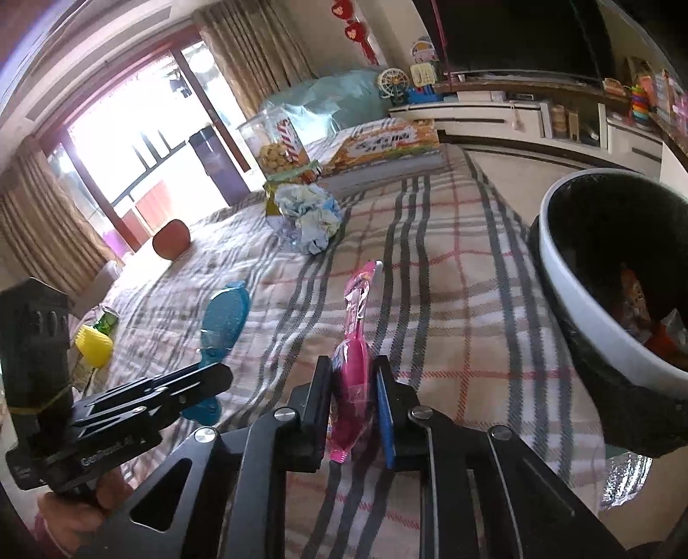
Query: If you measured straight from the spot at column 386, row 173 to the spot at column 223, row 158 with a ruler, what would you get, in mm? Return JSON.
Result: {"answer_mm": 404}
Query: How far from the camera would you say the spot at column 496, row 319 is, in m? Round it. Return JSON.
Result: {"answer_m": 0.12}
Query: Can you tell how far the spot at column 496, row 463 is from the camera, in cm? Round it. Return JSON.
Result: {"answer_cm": 5}
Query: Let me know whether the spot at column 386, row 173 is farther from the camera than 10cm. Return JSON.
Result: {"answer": true}
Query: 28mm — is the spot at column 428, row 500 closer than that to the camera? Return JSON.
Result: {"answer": false}
